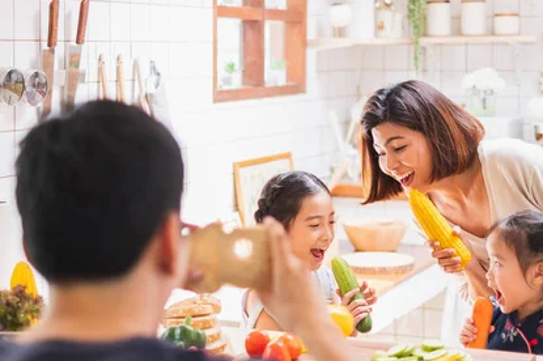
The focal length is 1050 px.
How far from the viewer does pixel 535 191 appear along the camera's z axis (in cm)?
262

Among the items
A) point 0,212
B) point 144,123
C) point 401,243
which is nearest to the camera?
point 144,123

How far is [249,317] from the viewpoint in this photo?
8.66ft

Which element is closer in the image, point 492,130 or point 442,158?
point 442,158

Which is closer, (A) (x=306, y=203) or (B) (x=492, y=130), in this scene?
(A) (x=306, y=203)

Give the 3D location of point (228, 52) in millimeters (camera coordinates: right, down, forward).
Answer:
(-177, -522, 4327)

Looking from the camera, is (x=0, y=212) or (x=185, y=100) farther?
(x=185, y=100)

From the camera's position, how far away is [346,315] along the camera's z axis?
2279mm

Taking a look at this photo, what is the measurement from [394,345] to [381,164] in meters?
0.70

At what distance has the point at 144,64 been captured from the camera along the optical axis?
10.9 ft

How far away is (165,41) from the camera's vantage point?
11.6 ft

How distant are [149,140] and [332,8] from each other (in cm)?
376

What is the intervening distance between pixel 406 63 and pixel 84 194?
4.42 m

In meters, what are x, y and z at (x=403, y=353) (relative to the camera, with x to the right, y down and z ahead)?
(0.26, 0.34, 2.04)

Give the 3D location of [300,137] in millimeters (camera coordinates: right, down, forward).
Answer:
(126, -186, 4624)

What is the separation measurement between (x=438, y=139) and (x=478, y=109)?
2362 mm

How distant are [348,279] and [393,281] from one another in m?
1.10

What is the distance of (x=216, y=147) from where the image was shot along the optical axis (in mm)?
3892

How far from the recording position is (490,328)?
104 inches

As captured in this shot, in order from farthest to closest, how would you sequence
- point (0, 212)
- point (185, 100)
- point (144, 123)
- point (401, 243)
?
1. point (401, 243)
2. point (185, 100)
3. point (0, 212)
4. point (144, 123)

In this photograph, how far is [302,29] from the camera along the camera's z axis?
4.62m

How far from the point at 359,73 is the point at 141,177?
4.38 m

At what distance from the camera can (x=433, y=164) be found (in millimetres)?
2674
